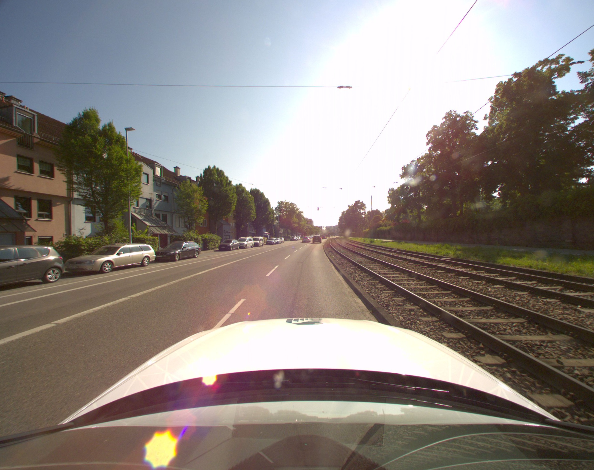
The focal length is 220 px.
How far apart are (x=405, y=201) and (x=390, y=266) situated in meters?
34.9

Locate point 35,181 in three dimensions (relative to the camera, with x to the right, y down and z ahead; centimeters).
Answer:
(-1864, -362, 1558)

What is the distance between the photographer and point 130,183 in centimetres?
1794

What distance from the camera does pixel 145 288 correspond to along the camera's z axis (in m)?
6.85

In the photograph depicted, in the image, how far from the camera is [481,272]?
27.8 feet

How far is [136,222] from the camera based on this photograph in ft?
71.8

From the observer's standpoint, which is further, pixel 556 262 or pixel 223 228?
pixel 223 228

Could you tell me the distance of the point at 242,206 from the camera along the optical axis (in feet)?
143

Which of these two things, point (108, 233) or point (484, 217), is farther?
point (484, 217)

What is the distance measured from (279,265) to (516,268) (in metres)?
9.60

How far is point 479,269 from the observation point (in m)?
9.14

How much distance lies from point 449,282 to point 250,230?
4874cm

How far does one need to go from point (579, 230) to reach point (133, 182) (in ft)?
96.1

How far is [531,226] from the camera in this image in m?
15.6

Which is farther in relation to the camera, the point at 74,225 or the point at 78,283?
the point at 74,225

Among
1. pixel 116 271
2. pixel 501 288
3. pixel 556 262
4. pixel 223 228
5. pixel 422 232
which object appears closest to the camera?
pixel 501 288

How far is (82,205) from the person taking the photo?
16174mm

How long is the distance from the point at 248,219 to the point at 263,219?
34.0 ft

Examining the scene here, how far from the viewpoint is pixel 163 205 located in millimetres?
27423

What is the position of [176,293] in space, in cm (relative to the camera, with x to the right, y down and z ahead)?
(-340, 161, 607)

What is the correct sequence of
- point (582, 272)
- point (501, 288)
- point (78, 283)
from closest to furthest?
point (501, 288), point (582, 272), point (78, 283)

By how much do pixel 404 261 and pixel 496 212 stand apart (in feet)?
40.5

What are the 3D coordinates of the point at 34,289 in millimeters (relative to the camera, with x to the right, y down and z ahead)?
(-9758, 2013, 8117)
